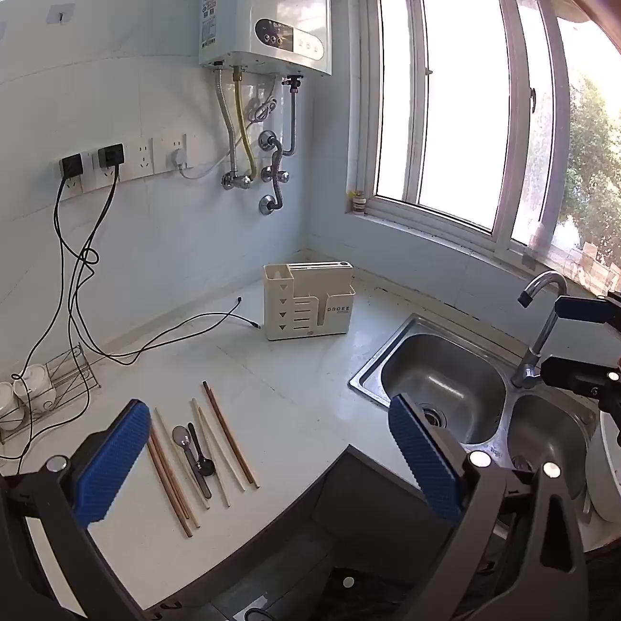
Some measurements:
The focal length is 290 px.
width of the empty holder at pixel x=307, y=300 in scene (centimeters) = 21
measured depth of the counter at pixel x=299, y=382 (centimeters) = 61
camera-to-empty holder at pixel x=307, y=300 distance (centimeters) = 66
